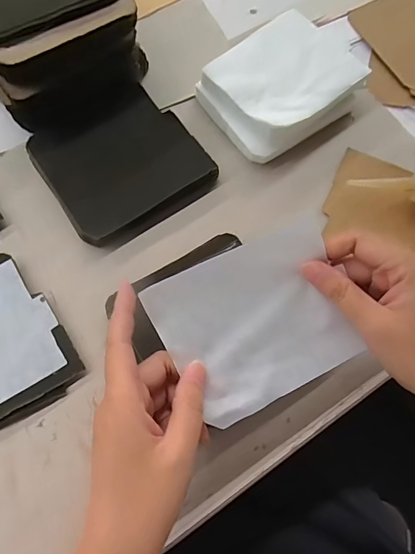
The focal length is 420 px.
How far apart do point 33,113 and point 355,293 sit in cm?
33.2

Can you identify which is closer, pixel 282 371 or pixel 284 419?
pixel 282 371

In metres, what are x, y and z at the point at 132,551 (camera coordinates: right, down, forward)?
(-0.039, 0.143, 0.217)

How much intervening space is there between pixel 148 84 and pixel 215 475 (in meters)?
0.379

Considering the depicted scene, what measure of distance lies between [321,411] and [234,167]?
23.5 centimetres

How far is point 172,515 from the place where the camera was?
0.227 meters

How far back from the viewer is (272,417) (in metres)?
0.328

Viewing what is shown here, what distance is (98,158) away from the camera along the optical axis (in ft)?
1.282

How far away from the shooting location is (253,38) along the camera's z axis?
0.404m

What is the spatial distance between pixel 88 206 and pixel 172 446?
22.6 cm

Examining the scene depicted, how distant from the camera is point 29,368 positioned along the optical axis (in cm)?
33.8

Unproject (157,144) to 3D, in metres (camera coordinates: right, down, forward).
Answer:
(-0.047, -0.126, 0.395)

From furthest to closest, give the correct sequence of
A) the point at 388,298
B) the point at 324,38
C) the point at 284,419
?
the point at 324,38 > the point at 284,419 > the point at 388,298

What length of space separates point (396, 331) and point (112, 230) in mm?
240

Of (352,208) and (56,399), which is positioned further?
(352,208)

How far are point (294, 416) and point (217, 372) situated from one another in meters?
0.096

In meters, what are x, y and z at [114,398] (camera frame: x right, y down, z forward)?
(-0.054, 0.070, 0.239)

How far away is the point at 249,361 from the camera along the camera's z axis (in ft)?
0.915

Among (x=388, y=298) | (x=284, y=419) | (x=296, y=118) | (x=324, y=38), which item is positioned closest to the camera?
(x=388, y=298)

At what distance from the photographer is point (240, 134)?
1.300 feet

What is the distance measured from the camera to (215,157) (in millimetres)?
411

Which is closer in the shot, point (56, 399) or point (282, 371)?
point (282, 371)

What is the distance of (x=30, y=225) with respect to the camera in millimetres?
387
